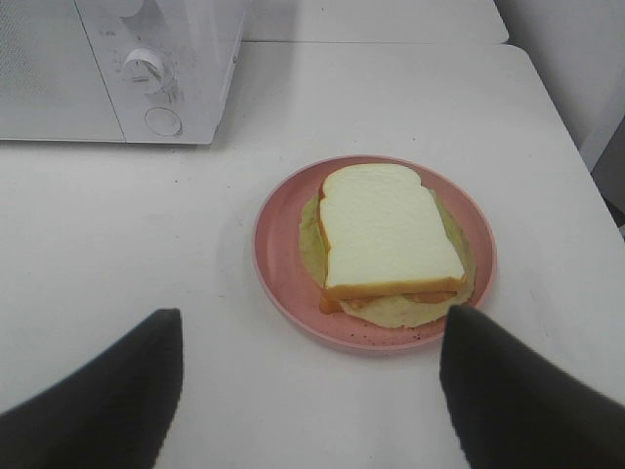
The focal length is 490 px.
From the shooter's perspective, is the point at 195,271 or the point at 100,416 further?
the point at 195,271

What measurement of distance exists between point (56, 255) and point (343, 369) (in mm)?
281

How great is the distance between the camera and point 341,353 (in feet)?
1.26

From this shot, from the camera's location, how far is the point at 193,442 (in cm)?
34.2

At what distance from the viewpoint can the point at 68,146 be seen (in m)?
0.55

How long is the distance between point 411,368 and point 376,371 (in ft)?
0.09

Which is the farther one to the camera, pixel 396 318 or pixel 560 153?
pixel 560 153

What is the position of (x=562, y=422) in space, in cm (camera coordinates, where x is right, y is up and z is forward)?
(3.6, -3.0, 7.1)

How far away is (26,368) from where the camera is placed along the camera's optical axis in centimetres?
37.8

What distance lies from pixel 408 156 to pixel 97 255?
13.09 inches

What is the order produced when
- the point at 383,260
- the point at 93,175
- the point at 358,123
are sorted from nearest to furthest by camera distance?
1. the point at 383,260
2. the point at 93,175
3. the point at 358,123

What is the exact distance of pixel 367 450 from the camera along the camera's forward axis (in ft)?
1.10

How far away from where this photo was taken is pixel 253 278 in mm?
431

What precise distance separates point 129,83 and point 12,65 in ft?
0.38

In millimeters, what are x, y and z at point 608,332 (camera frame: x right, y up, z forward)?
(240, -94, 399)

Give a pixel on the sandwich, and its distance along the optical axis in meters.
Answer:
[387,230], 0.403 meters

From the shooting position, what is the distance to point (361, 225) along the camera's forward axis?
405 millimetres

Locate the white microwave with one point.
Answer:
[117, 69]

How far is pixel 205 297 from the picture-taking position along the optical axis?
419 mm

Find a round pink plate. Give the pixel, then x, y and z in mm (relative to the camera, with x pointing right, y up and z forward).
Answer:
(278, 254), at (-30, -35, 439)
